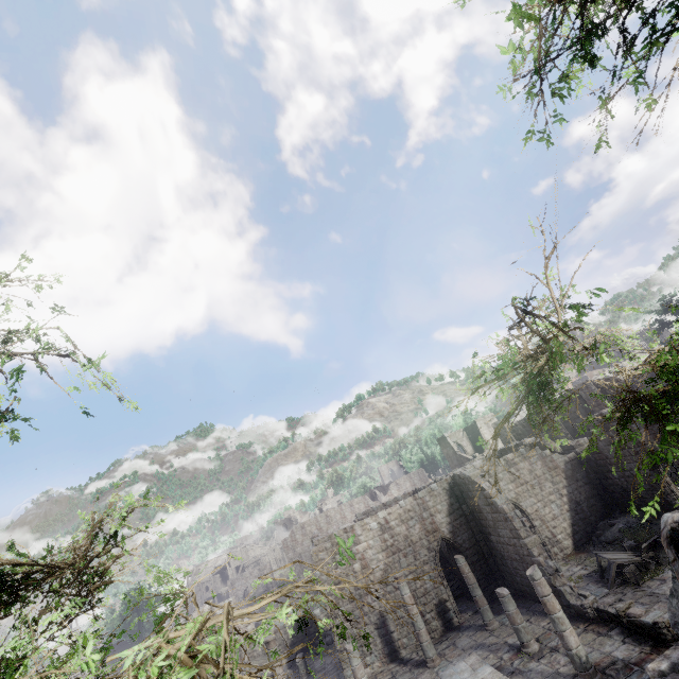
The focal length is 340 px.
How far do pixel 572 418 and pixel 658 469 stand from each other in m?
12.6

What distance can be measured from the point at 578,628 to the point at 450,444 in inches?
1221

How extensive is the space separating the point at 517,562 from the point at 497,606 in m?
3.31

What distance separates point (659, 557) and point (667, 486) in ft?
15.3

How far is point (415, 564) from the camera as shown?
67.8 feet

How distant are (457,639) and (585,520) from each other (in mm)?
11814

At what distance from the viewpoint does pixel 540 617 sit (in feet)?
53.3

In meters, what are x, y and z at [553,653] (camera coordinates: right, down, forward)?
(8.46, 12.41, 13.44)

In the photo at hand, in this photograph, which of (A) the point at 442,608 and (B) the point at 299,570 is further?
(B) the point at 299,570

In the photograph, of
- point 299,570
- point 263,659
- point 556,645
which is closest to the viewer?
point 556,645

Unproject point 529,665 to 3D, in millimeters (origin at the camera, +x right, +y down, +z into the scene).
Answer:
(7463, 12785, 13305)

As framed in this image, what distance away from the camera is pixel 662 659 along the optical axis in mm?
4137

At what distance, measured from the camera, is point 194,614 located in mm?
26000

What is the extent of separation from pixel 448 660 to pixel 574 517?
502 inches

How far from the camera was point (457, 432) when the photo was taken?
48812 mm

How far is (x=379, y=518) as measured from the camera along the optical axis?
2175 centimetres

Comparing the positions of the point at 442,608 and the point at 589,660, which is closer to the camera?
the point at 589,660

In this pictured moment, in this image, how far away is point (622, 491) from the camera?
72.3 feet

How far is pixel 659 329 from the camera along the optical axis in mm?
49219

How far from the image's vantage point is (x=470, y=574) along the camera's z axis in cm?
1805

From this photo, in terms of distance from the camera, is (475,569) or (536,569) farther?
(475,569)

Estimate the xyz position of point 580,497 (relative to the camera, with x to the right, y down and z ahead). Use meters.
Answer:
(16.52, 10.78, 23.23)

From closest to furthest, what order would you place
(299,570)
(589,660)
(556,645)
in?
1. (589,660)
2. (556,645)
3. (299,570)
